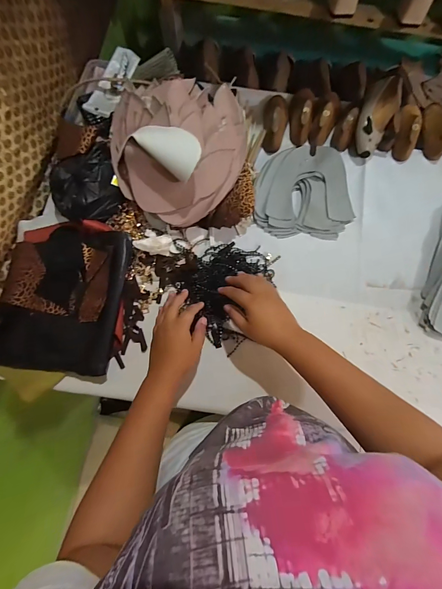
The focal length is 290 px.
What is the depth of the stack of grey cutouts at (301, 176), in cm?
57.0
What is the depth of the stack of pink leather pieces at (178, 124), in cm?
48.9
